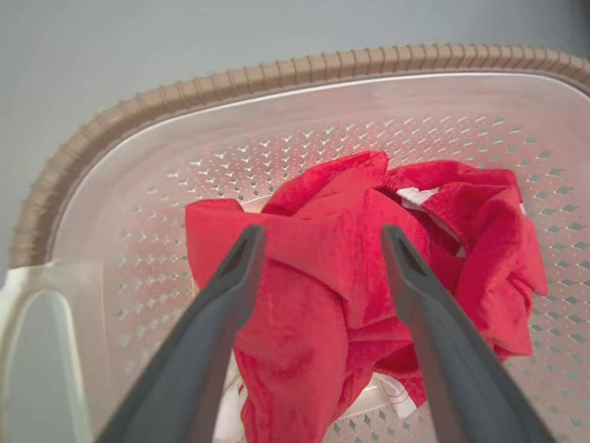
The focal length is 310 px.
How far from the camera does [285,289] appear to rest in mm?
156

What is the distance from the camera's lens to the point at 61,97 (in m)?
0.276

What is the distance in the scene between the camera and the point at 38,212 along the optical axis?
0.342ft

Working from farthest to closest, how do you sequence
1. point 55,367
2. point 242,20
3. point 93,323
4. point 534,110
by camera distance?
1. point 242,20
2. point 55,367
3. point 534,110
4. point 93,323

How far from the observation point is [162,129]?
0.390 ft

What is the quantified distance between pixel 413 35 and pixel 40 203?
12.65 inches

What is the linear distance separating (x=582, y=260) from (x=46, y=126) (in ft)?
1.385

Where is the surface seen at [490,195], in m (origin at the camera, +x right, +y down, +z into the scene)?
(0.130, -0.017, 0.187)

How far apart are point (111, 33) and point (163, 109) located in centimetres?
24.1

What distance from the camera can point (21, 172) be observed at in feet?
0.886

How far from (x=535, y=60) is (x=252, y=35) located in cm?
24.1

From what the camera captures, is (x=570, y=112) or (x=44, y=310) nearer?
(x=570, y=112)

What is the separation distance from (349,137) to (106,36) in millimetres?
256

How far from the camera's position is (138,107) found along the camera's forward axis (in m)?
0.111

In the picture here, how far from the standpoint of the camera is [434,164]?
220mm

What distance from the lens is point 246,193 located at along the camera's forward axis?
207 millimetres

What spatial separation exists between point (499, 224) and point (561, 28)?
30.3 cm

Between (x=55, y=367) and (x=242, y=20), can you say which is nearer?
(x=55, y=367)

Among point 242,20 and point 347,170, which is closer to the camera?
point 347,170

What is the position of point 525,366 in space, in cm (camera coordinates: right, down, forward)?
(17.3, 11.0, 20.9)

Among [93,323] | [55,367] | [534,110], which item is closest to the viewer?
[93,323]

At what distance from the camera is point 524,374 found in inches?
8.12

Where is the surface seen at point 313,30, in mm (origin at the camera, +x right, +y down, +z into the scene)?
(17, -182, 282)
